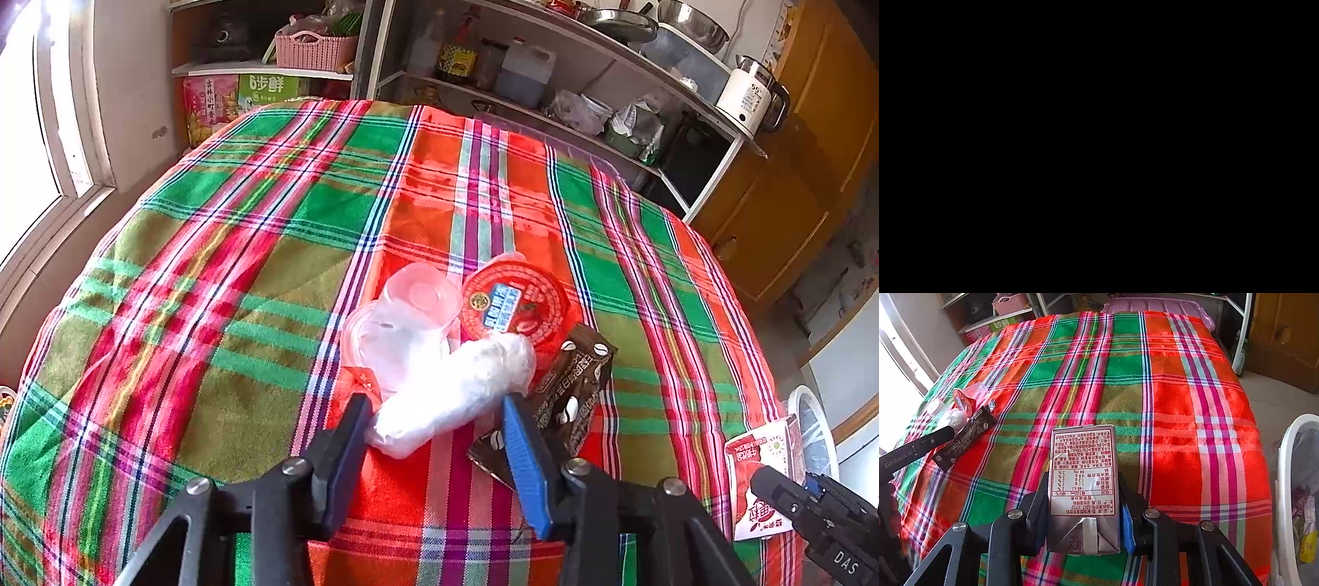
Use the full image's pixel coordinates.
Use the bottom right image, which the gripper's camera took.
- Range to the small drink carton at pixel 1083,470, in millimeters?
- 102 millimeters
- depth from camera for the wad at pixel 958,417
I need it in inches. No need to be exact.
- 8 inches
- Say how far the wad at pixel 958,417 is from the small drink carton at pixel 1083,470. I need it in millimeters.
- 188 millimeters
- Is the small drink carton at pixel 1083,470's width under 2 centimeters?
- no
